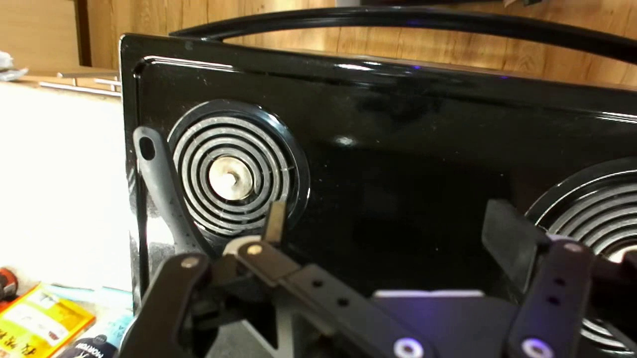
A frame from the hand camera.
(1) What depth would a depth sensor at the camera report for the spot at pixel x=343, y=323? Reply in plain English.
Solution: In this image, the depth of the spot at pixel x=343, y=323 is roughly 0.078 m.
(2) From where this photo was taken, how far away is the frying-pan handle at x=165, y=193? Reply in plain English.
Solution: Looking through the camera, the frying-pan handle at x=165, y=193 is about 0.355 m away.
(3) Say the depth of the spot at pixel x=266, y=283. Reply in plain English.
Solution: The spot at pixel x=266, y=283 is at a depth of 0.099 m.
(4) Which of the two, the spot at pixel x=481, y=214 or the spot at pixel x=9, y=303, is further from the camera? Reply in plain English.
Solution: From the camera's viewpoint, the farther of the spot at pixel x=481, y=214 and the spot at pixel x=9, y=303 is the spot at pixel x=9, y=303.
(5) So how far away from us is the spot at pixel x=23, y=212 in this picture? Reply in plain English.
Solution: The spot at pixel x=23, y=212 sits 0.590 m from the camera.
